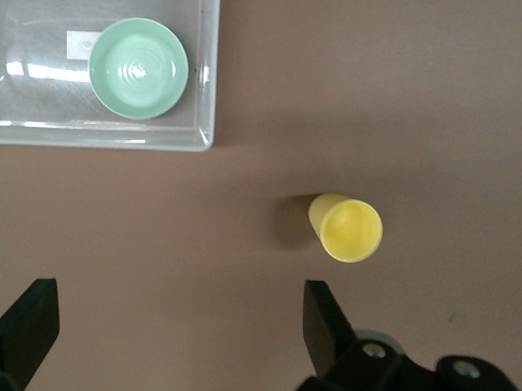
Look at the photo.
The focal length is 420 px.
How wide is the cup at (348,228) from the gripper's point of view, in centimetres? 7.5 centimetres.
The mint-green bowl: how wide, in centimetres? 12.5 centimetres.
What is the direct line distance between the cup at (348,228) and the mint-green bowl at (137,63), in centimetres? 35.0 centimetres.
